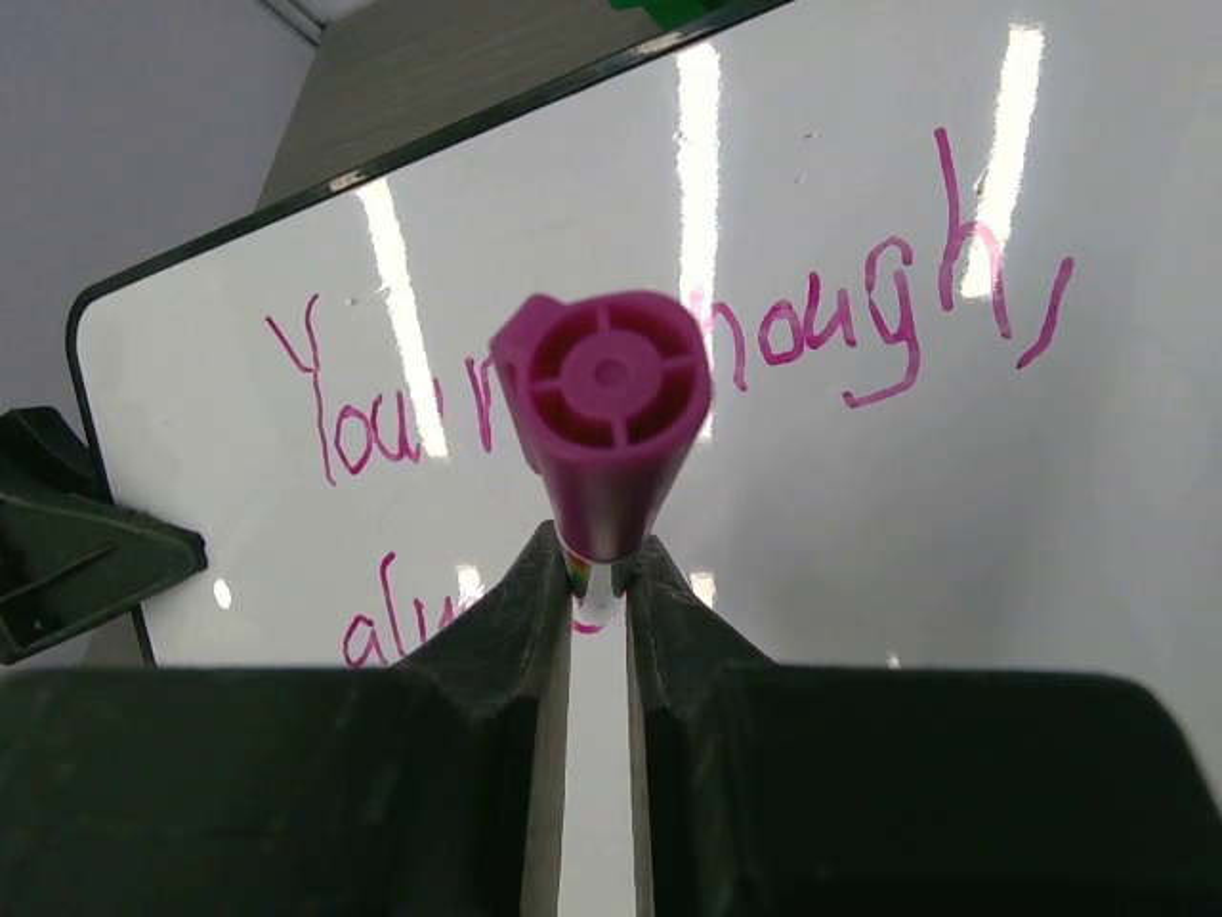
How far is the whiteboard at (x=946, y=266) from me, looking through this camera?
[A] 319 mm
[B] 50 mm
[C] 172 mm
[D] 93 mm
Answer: C
